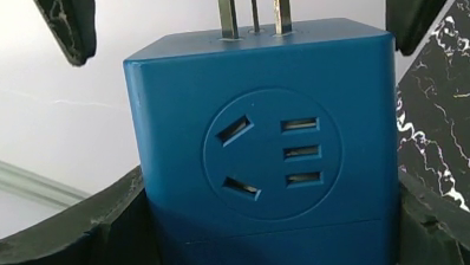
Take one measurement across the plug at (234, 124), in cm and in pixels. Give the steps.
True size: about 5.7 cm
Opposite edges: (136, 137), (394, 105)
Apparent size = sqrt((394 - 136)^2 + (137 - 105)^2) = 260 px
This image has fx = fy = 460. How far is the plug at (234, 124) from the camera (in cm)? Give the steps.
Distance = focal length * true size / apparent size = 460 * 5.7 / 260 = 10.1 cm
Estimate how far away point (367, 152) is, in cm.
10.3
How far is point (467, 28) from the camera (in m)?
0.610
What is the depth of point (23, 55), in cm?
69.4
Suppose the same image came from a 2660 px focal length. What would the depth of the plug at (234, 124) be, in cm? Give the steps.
Distance = focal length * true size / apparent size = 2660 * 5.7 / 260 = 58.3 cm
